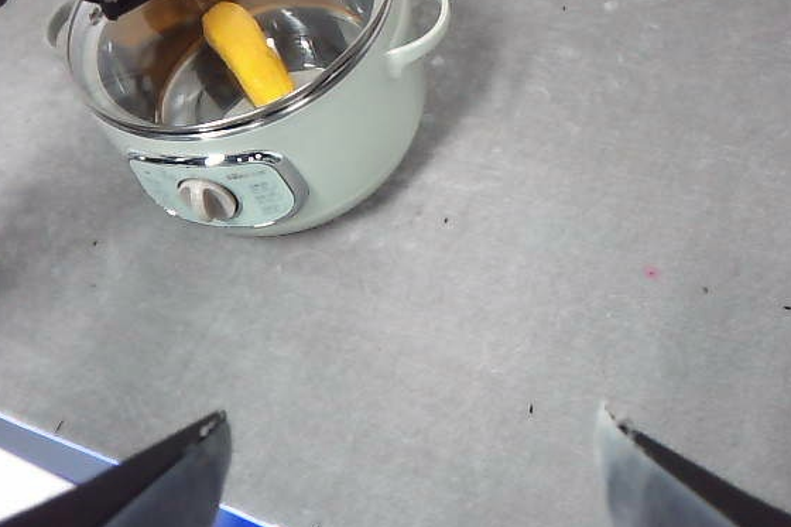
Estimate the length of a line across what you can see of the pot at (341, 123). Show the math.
Physical size ≈ 23.6 cm
Opposite edges: (85, 103), (423, 103)
Size in the image = 423 - 85 = 338 px
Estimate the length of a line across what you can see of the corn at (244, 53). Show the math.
Physical size ≈ 3.7 cm
Opposite edges: (226, 66), (266, 39)
Size in the image = √((266 - 226)² + (66 - 39)²) = 48 px
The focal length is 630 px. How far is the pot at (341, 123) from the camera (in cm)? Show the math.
Depth = focal length · physical size / size in the image = 630 · 23.6 / 338 = 44.0 cm
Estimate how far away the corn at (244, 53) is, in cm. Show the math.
Depth = focal length · physical size / size in the image = 630 · 3.7 / 48 = 48.6 cm
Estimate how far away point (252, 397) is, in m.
0.462
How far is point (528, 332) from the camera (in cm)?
45.2
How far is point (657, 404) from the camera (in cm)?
41.8
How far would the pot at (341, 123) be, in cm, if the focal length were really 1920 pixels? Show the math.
Depth = focal length · physical size / size in the image = 1920 · 23.6 / 338 = 134.1 cm
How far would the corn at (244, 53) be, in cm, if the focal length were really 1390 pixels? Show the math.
Depth = focal length · physical size / size in the image = 1390 · 3.7 / 48 = 107.1 cm
